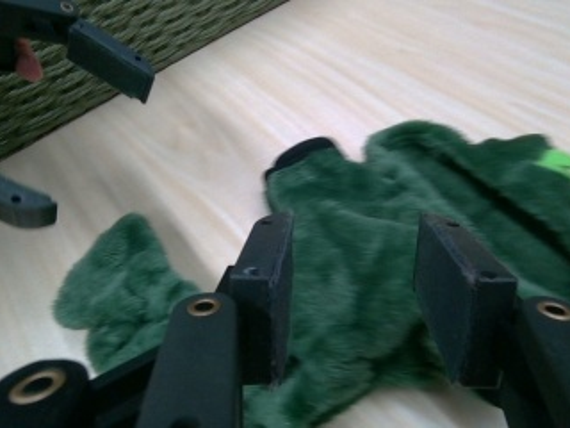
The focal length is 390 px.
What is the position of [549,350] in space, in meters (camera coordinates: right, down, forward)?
(0.038, 0.020, 0.052)

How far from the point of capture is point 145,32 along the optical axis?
31.1 cm

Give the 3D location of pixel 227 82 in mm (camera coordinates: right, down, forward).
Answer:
(-45, -105, 313)

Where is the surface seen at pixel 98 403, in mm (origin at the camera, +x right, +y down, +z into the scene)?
(-29, 30, 63)

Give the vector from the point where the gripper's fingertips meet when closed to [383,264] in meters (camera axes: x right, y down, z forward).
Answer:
(0.023, 0.015, 0.046)

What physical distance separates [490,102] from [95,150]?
0.28m

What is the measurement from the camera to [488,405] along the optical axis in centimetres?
15.9

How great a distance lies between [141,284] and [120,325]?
0.84 inches

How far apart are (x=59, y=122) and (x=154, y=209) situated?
127 millimetres

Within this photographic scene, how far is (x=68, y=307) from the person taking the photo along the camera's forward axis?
207 mm

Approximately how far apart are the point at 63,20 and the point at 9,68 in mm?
40

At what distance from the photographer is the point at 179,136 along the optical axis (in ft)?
0.94

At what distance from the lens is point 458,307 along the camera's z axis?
7.0 centimetres

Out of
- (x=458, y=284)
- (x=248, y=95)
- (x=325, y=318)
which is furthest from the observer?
(x=248, y=95)

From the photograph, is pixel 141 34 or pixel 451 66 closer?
pixel 451 66

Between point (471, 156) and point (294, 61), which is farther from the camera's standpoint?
point (294, 61)

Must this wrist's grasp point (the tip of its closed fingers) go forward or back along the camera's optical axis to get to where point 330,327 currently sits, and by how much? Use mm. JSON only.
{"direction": "forward", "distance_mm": 46}

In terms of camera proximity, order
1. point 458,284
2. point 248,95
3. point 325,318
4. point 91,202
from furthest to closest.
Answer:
point 248,95 → point 91,202 → point 325,318 → point 458,284

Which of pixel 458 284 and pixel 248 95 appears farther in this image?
pixel 248 95

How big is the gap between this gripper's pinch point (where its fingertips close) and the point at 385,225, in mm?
62

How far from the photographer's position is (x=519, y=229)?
170 millimetres

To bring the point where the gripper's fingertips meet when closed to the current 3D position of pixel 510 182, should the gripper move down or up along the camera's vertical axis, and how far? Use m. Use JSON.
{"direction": "up", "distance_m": 0.020}

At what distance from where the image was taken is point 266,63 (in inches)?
12.60

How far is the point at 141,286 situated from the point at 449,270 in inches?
6.58

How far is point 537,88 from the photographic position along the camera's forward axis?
25.6cm

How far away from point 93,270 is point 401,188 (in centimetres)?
16.7

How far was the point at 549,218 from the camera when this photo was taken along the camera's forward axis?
15.6 centimetres
